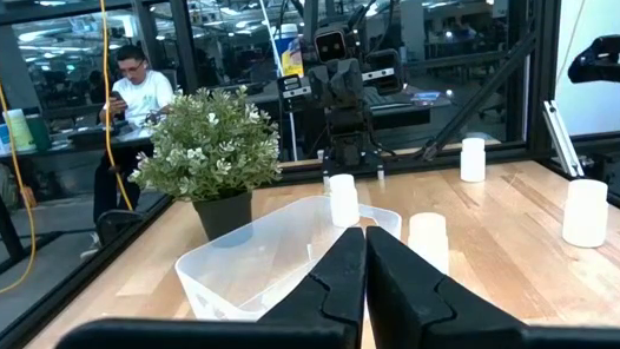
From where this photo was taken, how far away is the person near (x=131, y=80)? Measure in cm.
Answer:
The depth is 268.0 centimeters.
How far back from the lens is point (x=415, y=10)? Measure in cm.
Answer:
Depth: 298.7 centimeters.
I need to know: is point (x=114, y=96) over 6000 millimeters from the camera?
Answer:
No.
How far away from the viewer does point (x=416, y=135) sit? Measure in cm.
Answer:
About 113.9 centimeters.
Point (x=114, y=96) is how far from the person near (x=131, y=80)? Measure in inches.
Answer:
It comes to 6.1 inches.
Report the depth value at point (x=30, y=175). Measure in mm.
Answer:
Estimated at 3298 millimeters.
